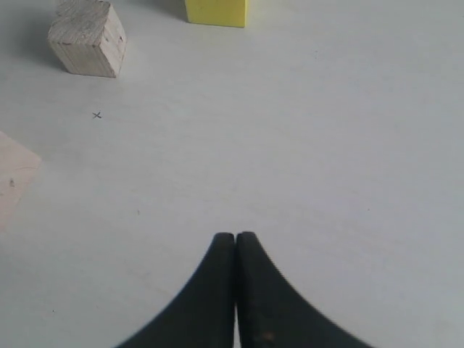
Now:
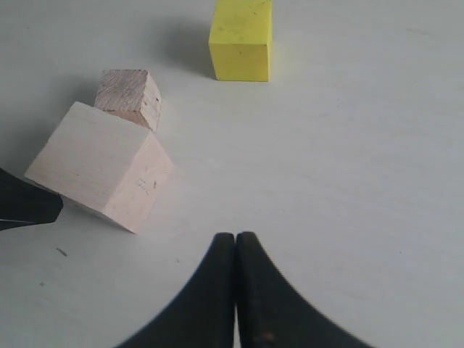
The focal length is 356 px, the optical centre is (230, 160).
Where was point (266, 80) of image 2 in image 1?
[242, 26]
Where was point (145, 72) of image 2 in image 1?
[107, 4]
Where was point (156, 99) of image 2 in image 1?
[120, 38]
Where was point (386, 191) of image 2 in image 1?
[358, 148]
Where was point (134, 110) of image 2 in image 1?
[93, 45]
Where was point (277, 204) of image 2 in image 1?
[246, 158]
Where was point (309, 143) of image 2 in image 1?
[283, 96]
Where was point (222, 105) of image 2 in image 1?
[193, 50]
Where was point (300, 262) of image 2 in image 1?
[266, 216]
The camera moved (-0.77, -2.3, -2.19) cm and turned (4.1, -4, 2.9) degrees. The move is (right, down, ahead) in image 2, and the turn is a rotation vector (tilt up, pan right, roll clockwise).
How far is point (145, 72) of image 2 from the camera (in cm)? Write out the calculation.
In image 1: (107, 4)
Lens distortion: small
Without the rotation = (107, 4) rotated by (-4.1, 4, -2.9) degrees = (130, 42)
Disparity in y = 42 − 72 = -30 px
Pixels from centre = 42 − 160 = -118 px
Depth = (focal length × move down − pixels from centre × move ahead) ÷ disparity = (356 × (-2.3) − (-118) × (-2.19)) ÷ (-30) = (-818.8 − 258.42) ÷ (-30) = -1077.22 ÷ (-30) = 35.9 cm
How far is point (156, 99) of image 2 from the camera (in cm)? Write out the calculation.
In image 1: (120, 38)
Lens distortion: small
Without the rotation = (120, 38) rotated by (-4.1, 4, -2.9) degrees = (144, 73)
Disparity in y = 73 − 99 = -26 px
Pixels from centre = 73 − 160 = -87 px
Depth = (focal length × move down − pixels from centre × move ahead) ÷ disparity = (356 × (-2.3) − (-87) × (-2.19)) ÷ (-26) = (-818.8 − 190.53) ÷ (-26) = -1009.33 ÷ (-26) = 38.8 cm
